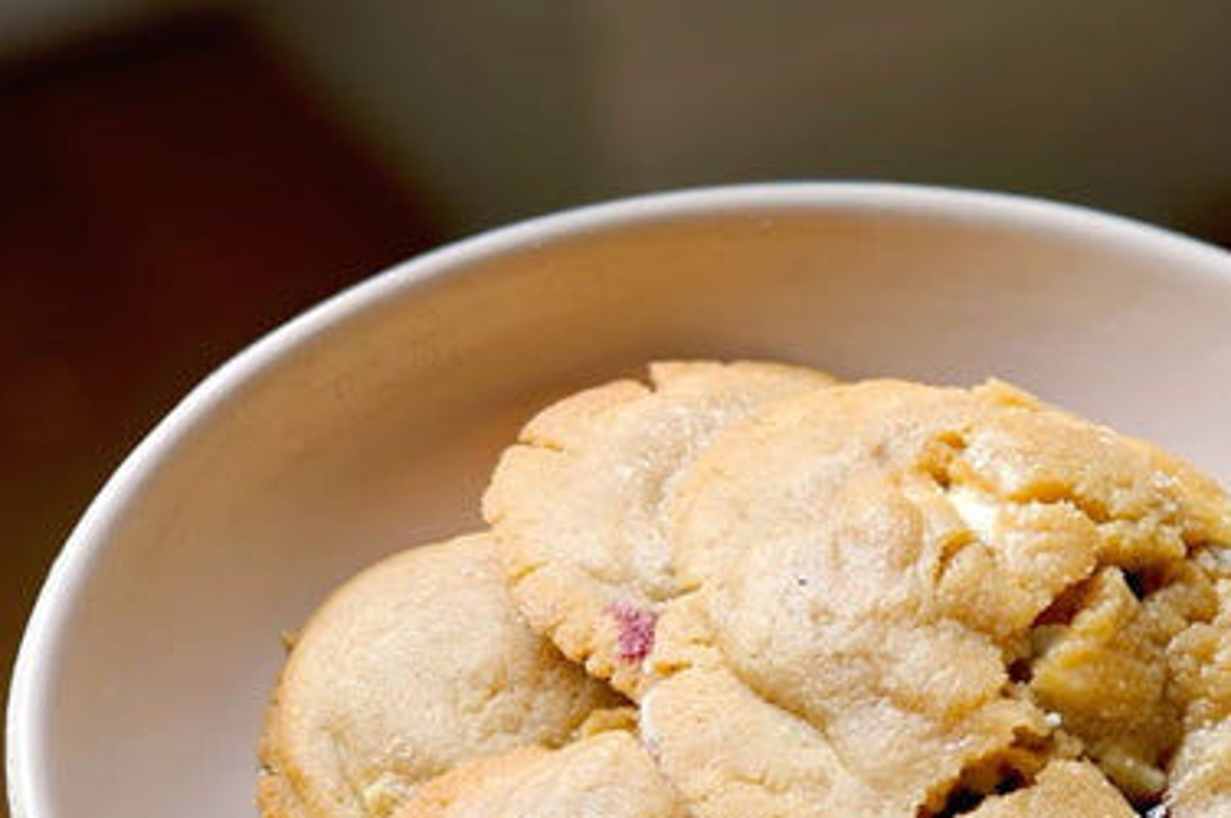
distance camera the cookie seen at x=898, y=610 393 mm
